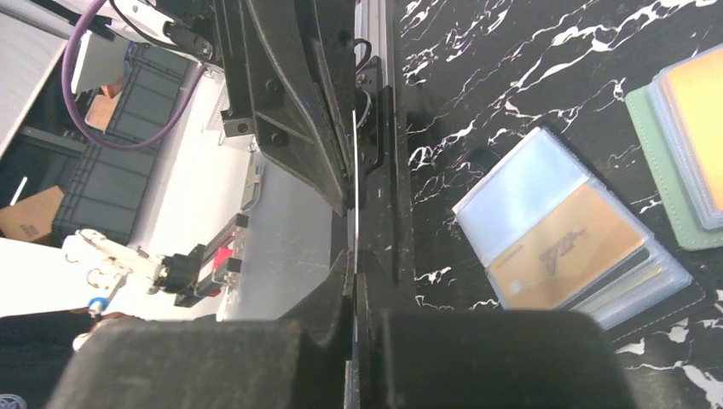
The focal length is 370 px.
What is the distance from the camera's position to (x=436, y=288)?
32.3cm

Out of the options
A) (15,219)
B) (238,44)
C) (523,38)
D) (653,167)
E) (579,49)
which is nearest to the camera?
(238,44)

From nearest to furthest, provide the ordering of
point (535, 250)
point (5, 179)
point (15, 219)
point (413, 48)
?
point (535, 250) → point (413, 48) → point (15, 219) → point (5, 179)

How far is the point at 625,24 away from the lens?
0.252 m

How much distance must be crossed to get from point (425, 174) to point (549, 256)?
0.571 feet

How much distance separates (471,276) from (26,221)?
2.461m

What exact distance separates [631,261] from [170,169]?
235.9cm

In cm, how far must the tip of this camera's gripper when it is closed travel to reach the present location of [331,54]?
9.4

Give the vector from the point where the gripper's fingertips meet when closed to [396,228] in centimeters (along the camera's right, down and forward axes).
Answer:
(3.8, 0.3, 24.9)

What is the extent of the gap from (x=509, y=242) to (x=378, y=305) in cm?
20.4

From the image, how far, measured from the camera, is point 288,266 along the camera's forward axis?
0.598m

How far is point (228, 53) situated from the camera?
0.193 m

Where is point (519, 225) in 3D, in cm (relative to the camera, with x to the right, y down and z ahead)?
(11.1, 1.2, 26.1)

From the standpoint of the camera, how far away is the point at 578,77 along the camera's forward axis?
0.884 ft

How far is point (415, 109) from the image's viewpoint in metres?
0.433

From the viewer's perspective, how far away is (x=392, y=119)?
0.466 m

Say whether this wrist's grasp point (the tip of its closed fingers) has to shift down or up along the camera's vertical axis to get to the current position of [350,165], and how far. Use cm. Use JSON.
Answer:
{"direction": "up", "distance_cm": 3.8}

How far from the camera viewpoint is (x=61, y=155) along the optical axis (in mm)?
2186

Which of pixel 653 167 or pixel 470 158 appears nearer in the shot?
pixel 653 167

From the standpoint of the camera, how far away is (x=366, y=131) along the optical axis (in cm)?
49.2

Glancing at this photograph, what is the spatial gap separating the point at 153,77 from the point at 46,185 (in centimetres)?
92.5

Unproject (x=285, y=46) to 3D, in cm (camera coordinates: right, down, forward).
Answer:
(-3.4, -7.2, 16.4)

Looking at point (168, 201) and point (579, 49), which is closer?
point (579, 49)

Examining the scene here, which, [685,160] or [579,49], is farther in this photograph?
[579,49]

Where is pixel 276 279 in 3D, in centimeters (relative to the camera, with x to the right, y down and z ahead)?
(-14.4, 12.1, 62.3)

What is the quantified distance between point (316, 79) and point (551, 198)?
17.5 cm

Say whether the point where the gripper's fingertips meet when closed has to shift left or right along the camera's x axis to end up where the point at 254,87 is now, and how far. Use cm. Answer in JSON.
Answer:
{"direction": "left", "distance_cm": 5.3}
